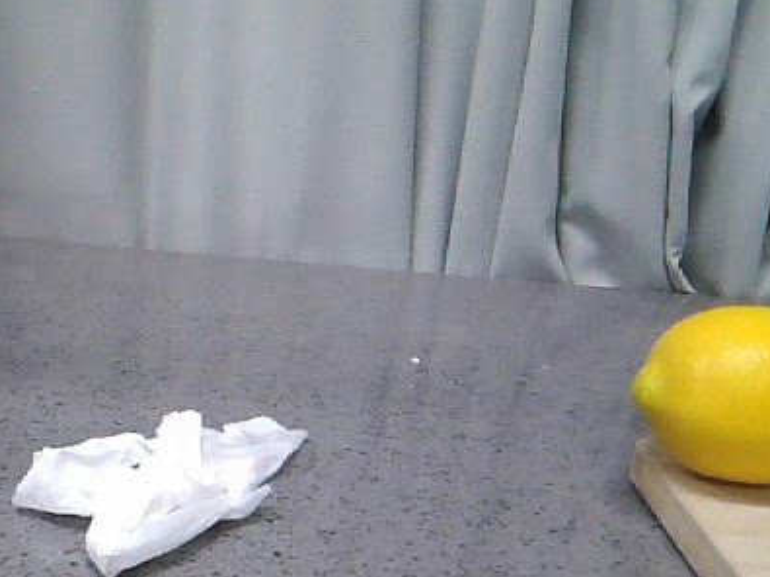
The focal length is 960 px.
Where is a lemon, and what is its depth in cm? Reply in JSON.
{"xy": [763, 394], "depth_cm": 32.6}
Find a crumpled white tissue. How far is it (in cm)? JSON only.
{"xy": [156, 486], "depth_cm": 31.9}
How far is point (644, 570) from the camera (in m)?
0.33
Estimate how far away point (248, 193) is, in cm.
70.4
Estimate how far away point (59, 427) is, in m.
0.41
